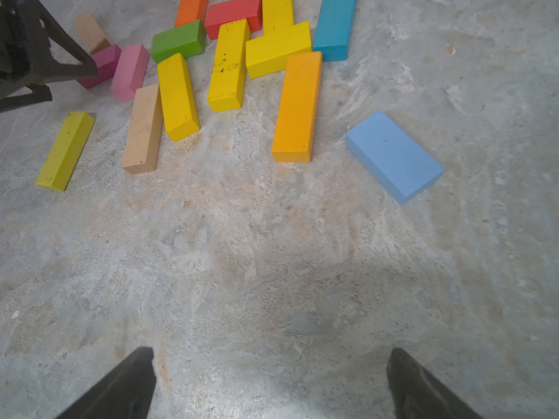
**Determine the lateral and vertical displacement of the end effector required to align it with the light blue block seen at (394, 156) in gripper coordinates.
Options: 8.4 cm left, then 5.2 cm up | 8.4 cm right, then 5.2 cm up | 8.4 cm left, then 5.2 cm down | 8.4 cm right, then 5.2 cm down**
8.4 cm right, then 5.2 cm up

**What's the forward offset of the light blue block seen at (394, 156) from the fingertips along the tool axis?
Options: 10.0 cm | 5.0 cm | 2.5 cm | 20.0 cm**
10.0 cm

